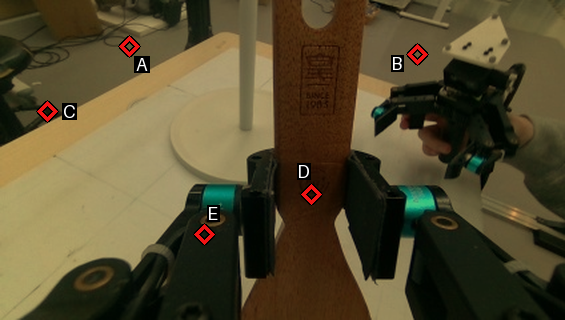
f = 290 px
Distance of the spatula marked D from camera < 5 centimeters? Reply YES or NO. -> NO.
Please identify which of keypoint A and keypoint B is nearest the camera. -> keypoint A
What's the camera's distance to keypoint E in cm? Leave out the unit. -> 6
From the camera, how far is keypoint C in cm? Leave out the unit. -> 116
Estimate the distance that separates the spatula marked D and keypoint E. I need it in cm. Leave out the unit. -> 5
